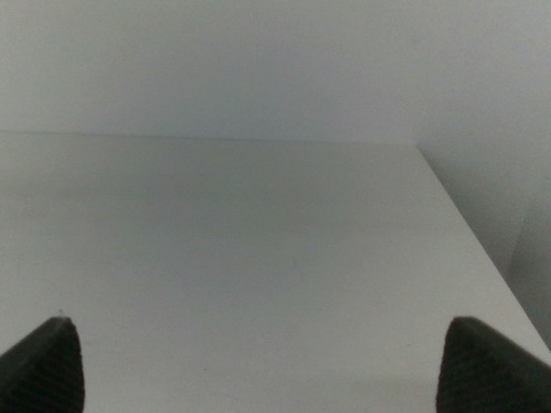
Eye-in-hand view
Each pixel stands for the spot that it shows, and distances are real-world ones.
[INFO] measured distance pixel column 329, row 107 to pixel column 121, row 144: 22.6 cm
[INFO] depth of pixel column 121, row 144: 61.3 cm
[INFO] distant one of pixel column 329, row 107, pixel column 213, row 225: Pixel column 329, row 107
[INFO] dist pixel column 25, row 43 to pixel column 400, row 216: 40.1 cm
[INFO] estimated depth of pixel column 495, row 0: 59.5 cm
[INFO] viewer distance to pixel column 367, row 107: 64.2 cm
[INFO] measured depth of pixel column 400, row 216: 52.3 cm
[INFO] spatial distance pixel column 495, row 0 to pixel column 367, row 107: 15.5 cm
